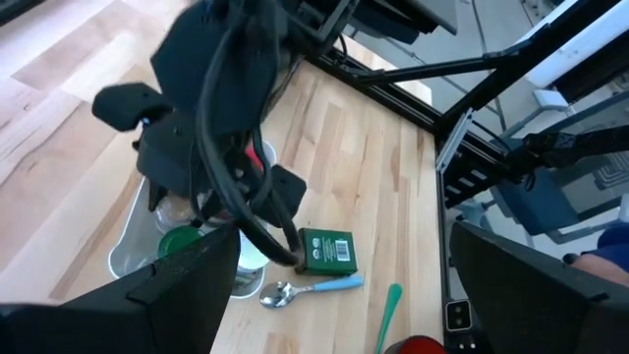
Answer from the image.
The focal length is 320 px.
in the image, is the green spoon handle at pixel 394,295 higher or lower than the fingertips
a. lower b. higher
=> a
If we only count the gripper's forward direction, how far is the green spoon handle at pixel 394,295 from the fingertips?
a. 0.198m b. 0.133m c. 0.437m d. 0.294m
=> d
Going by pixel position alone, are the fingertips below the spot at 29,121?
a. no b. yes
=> b
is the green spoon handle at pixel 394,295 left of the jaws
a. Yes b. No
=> b
